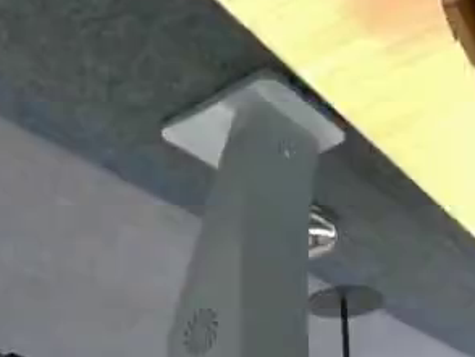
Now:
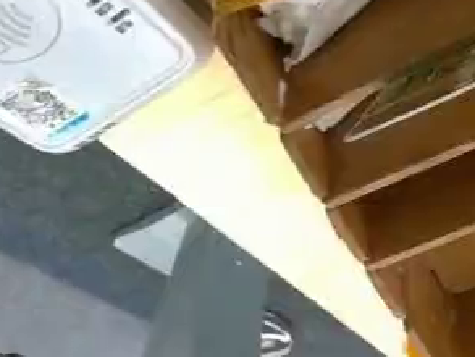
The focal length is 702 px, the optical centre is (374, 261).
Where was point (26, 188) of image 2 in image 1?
[73, 77]
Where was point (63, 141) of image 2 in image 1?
out of view
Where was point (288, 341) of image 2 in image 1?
[334, 236]
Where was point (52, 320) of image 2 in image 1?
[103, 214]
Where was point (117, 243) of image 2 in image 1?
[165, 133]
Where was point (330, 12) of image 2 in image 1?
out of view
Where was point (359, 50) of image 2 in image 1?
out of view
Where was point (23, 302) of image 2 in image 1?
[75, 196]
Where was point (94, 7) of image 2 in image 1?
out of view
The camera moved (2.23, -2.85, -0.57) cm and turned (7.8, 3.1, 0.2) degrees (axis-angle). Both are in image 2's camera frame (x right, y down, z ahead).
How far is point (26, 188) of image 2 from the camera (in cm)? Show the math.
Match in image 1: (73, 77)
Lens distortion: small
Corrected for the turn = (73, 77) rotated by (-7.8, -3.1, -0.2) degrees = (35, 174)
Shift in y = 174 - 188 = -14 px
Pixels from centre = 174 - 261 = -87 px
Depth = (focal length · move down - pixels from centre · move ahead) / shift = (702 · (-2.85) - (-87) · (-0.57)) / (-14) = (-2000.7 - 49.59) / (-14) = -2050.29 / (-14) = 146.4 cm
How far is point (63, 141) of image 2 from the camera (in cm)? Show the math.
Match in image 1: out of view, so can't triangulate
Depth by eye ≈ 25.4 cm
